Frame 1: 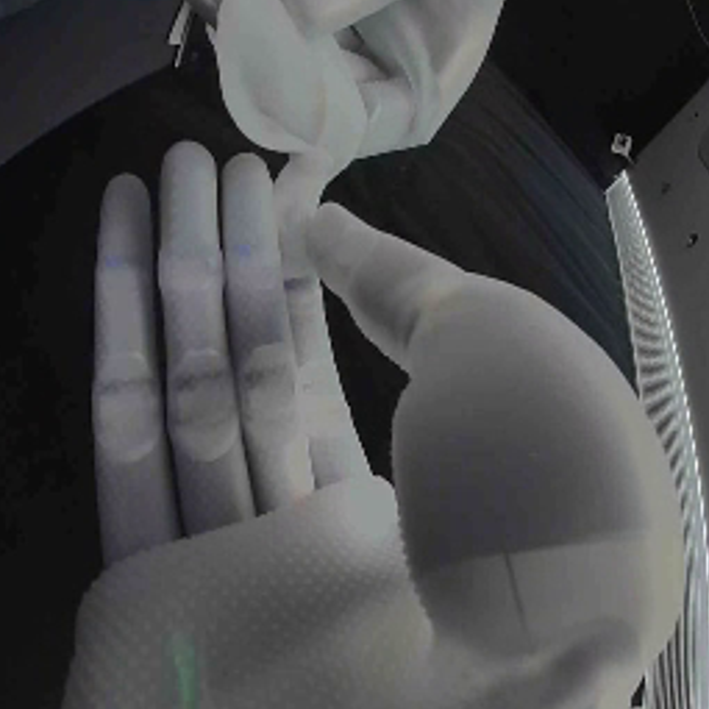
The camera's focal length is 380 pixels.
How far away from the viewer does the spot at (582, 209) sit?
Roughly 181 centimetres.

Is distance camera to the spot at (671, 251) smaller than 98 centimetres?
No.

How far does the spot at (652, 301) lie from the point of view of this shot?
Roughly 153 centimetres.

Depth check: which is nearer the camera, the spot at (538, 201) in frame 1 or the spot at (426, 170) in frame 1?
The spot at (426, 170) in frame 1.

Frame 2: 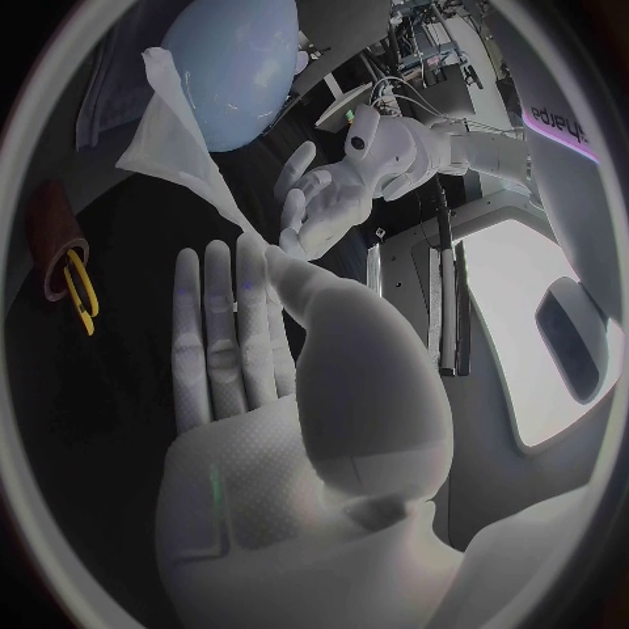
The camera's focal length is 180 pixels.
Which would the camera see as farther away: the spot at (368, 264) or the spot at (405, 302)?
The spot at (368, 264).

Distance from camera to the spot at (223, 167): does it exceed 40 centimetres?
Yes.

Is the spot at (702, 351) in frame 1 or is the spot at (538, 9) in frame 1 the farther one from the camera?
The spot at (538, 9) in frame 1.

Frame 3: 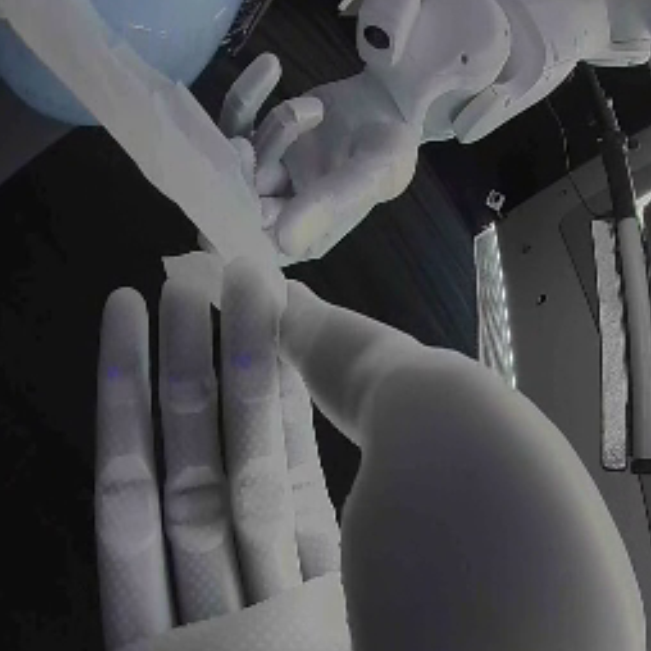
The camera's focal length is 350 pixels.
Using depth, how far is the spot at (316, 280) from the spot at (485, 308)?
Roughly 156 centimetres.

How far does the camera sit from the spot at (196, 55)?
Roughly 20 centimetres.

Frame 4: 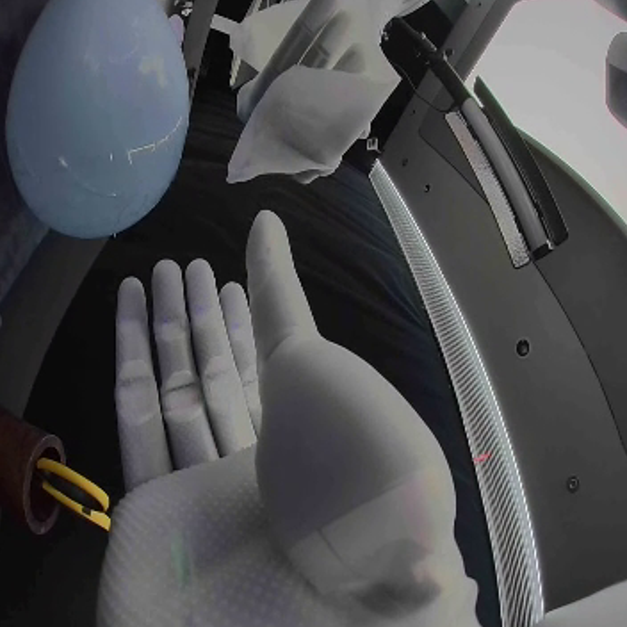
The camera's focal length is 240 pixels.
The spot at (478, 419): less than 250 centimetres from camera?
Yes.

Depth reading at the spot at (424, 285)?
Roughly 174 centimetres.

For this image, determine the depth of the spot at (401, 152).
Roughly 228 centimetres.

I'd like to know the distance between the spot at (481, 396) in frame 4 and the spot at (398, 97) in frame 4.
Roughly 267 centimetres.

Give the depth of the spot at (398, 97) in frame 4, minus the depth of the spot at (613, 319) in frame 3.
185 centimetres.

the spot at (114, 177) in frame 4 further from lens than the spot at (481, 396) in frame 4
No.

